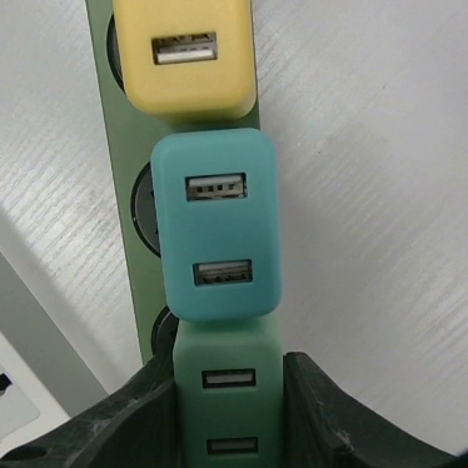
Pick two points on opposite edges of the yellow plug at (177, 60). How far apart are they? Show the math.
Real span: about 2.4 cm
Edges: (120, 60), (253, 60)
Span in pixels = 253 - 120 = 133 px
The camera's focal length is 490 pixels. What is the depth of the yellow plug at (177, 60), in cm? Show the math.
Distance = focal length * real span / span in pixels = 490 * 2.4 / 133 = 8.8 cm
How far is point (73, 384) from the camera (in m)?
0.18
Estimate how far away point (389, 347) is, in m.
0.19
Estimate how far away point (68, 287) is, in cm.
18.4
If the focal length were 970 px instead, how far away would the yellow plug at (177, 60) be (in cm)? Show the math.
Distance = focal length * real span / span in pixels = 970 * 2.4 / 133 = 17.5 cm
